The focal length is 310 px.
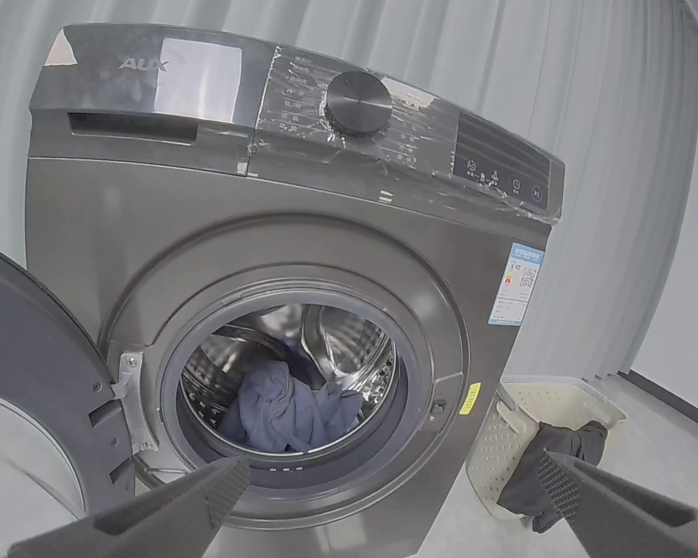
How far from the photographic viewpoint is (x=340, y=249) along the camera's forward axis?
309mm

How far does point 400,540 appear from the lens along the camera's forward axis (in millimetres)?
484

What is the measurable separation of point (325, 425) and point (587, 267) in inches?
53.88

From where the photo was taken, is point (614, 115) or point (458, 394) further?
point (614, 115)

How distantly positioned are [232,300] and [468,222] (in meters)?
0.26

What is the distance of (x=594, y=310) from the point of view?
1.32m

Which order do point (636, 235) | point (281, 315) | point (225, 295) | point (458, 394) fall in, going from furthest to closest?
point (636, 235)
point (281, 315)
point (458, 394)
point (225, 295)

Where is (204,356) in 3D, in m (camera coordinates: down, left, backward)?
(0.153, 0.299, -0.601)

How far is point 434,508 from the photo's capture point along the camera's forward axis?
0.48m

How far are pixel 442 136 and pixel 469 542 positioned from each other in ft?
2.87

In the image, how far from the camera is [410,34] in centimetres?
73.5

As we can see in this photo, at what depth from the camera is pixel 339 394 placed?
0.62m

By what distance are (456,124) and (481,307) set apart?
21.8 cm

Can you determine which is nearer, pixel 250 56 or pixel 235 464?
pixel 235 464

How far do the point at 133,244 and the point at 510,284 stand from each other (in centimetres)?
41.8

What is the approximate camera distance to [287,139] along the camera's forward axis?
0.25 metres

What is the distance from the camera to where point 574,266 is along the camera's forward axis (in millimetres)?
1180

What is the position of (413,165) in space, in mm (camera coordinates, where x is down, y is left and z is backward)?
(-108, -59, -282)

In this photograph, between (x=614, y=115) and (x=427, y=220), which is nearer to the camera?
(x=427, y=220)

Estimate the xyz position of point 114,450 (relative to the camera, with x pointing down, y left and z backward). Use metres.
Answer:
(0.158, 0.232, -0.236)

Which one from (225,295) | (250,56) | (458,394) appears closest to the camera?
(250,56)

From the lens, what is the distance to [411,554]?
0.52 meters

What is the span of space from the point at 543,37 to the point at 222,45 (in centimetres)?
118.3
